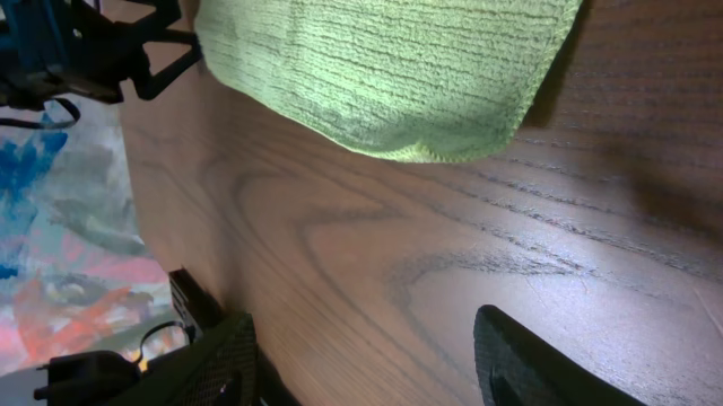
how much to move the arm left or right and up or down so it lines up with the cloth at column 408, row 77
right: 0.8 in, up: 2.1 in
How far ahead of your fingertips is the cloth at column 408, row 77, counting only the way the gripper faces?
3.7 in
